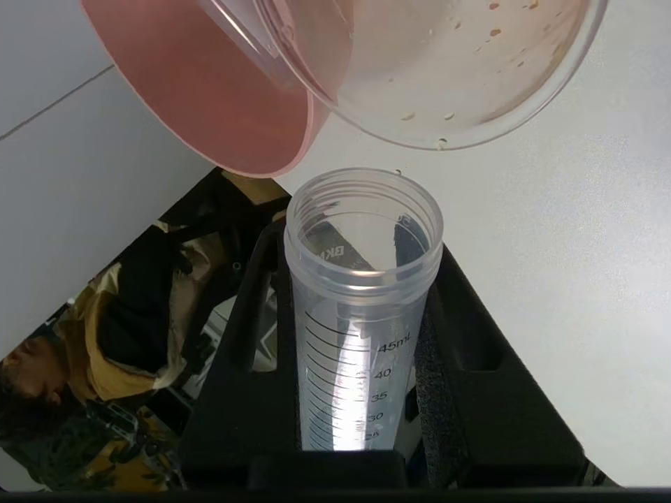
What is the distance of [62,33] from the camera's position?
0.315m

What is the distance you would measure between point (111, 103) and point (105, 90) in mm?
23

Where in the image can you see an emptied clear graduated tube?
(358, 307)

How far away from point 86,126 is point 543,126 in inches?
15.47

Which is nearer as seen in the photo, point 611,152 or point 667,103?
point 667,103

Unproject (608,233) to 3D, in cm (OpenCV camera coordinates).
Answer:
(13.7, -0.9, 23.2)

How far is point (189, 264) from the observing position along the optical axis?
1.079 metres

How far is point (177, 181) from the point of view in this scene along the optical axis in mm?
721

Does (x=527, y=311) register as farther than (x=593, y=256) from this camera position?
Yes

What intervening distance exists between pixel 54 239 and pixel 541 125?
0.518 metres

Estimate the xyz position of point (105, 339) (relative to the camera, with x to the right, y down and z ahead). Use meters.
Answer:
(-0.514, 0.197, 0.977)

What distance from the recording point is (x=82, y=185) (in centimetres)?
48.2

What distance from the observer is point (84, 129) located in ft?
1.358

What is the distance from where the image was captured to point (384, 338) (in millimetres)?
99

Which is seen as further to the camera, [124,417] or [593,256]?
[124,417]

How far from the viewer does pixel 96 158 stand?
465 millimetres

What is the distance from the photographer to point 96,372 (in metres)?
0.994

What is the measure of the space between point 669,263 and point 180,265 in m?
0.996
